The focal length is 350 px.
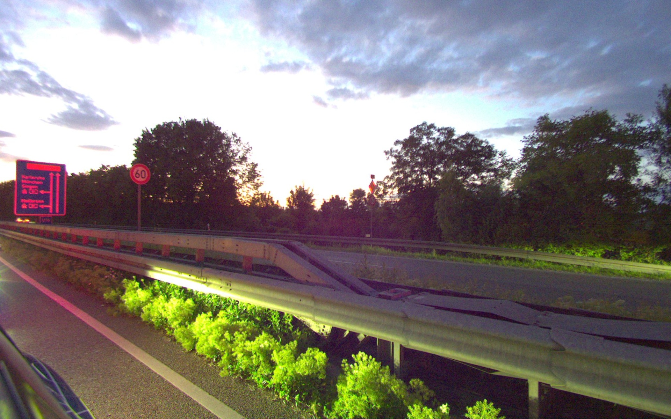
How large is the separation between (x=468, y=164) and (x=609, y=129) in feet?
59.5

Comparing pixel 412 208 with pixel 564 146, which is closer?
pixel 564 146

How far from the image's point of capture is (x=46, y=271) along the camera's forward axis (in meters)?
9.07

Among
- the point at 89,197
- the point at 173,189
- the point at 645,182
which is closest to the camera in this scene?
the point at 645,182

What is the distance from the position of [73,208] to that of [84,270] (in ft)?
237

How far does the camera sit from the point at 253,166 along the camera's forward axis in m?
35.6

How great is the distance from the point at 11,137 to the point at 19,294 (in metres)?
19.7

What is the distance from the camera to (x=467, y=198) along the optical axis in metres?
18.8

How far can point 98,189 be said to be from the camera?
5223cm

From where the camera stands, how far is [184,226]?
38.8 metres

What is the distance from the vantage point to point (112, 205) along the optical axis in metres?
49.5

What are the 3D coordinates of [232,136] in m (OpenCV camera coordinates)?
(-10.13, -7.28, 36.16)

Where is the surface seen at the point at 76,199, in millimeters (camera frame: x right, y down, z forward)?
(-44713, -1428, 61435)

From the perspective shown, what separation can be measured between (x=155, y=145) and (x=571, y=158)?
3801cm

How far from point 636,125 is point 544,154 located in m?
3.42

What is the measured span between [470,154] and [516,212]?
650 inches

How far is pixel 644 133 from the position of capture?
13.0 metres

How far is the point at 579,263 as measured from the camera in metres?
12.1

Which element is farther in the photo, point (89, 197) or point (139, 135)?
point (89, 197)

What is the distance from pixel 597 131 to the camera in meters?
14.1

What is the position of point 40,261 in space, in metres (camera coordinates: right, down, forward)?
(-8.17, 1.45, 9.84)

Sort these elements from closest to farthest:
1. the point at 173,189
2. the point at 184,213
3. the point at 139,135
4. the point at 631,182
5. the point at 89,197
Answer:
the point at 631,182
the point at 173,189
the point at 139,135
the point at 184,213
the point at 89,197
